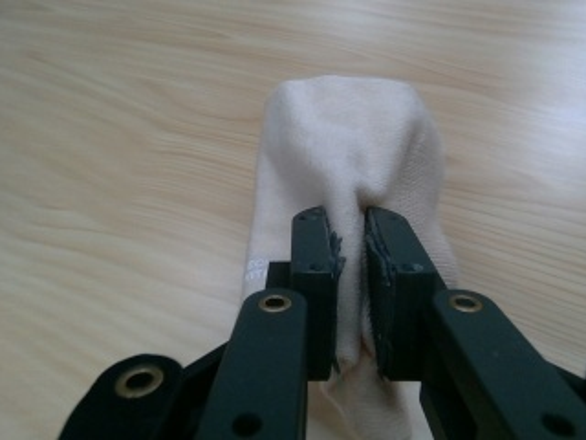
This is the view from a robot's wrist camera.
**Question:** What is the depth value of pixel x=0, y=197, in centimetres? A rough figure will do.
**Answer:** 21 centimetres

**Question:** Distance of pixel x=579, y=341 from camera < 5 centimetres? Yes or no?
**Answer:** no

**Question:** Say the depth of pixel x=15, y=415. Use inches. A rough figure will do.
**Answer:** 6 inches

